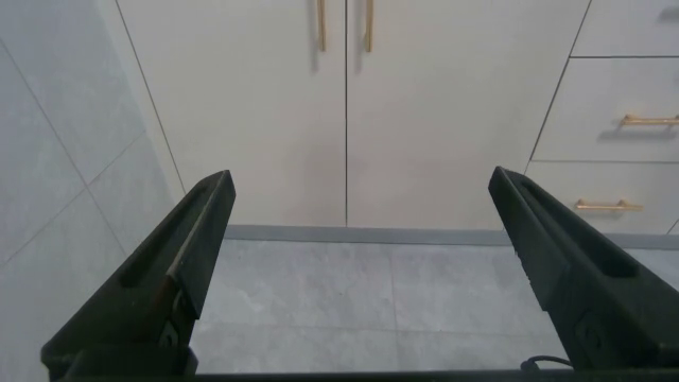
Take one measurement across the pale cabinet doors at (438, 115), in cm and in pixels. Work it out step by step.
Actual span ≈ 41.1 cm
Edges: (348, 115), (544, 115)
Span in the image = 544 - 348 = 196 px
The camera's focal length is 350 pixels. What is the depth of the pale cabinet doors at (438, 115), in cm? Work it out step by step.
Distance from the camera = focal length * actual span / span in the image = 350 * 41.1 / 196 = 73.4 cm
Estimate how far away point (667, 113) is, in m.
0.703
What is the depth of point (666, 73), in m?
0.653
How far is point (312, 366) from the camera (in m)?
0.794
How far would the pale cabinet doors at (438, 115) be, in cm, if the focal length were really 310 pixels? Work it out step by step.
Distance from the camera = focal length * actual span / span in the image = 310 * 41.1 / 196 = 65.0 cm
